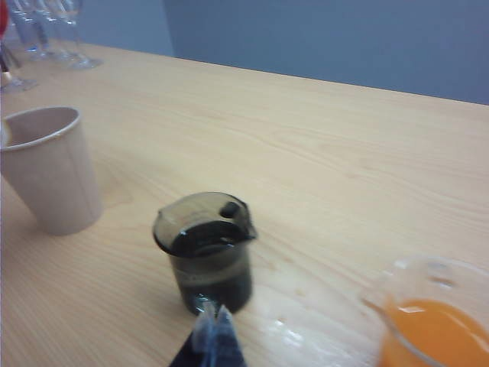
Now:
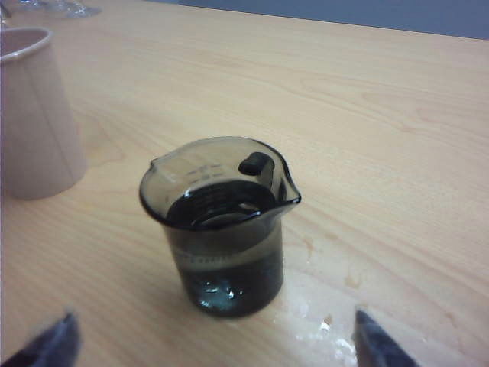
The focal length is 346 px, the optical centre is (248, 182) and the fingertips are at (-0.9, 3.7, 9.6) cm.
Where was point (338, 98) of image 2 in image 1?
[301, 148]
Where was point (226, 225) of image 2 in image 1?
[211, 253]
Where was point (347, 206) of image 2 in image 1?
[302, 237]
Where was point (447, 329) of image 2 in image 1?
[362, 323]
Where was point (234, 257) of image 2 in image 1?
[216, 276]
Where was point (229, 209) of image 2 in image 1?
[213, 242]
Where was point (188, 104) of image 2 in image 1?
[182, 153]
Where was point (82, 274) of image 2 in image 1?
[107, 291]
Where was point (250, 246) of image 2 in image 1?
[227, 268]
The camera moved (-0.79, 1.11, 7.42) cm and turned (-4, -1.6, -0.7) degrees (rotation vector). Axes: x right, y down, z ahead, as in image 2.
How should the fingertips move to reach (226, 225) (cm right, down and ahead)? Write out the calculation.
In image 1: (211, 253)
Lens distortion: small
With the camera's turn undone = (211, 253) rotated by (4, 1.6, 0.7) degrees = (220, 228)
Shift in x = 220 - 226 = -6 px, too small to triangulate
Depth: about 11.7 cm
Right of the camera = (x - centre x) * depth / focal length = (226 - 248) * 11.7 / 346 = -0.7 cm
Down from the camera = (y - centre y) * depth / focal length = (225 - 182) * 11.7 / 346 = 1.5 cm
Offset = (right, down, depth) - fingertips = (-0.7, 1.5, 11.7) - (-0.9, 3.7, 9.6) = (0.2, -2.2, 2.1) cm
Is that point where the fingertips would close? no
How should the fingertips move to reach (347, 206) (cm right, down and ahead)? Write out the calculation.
In image 1: (302, 237)
Lens distortion: small
With the camera's turn undone = (302, 237) rotated by (4, 1.6, 0.7) degrees = (311, 213)
Shift in x = 311 - 347 = -36 px
Pixels from centre = 311 - 248 = 63 px
Depth = (focal length * move right - pixels from centre * move ahead) / shift = (346 * (-0.79) - 63 * 7.42) / (-36) = (-273.34 - 467.46) / (-36) = -740.8 / (-36) = 20.6 cm
Right of the camera = (x - centre x) * depth / focal length = (347 - 248) * 20.6 / 346 = 5.9 cm
Down from the camera = (y - centre y) * depth / focal length = (206 - 182) * 20.6 / 346 = 1.4 cm
Offset = (right, down, depth) - fingertips = (5.9, 1.4, 20.6) - (-0.9, 3.7, 9.6) = (6.8, -2.3, 11.0) cm
Is that point where the fingertips would close? no
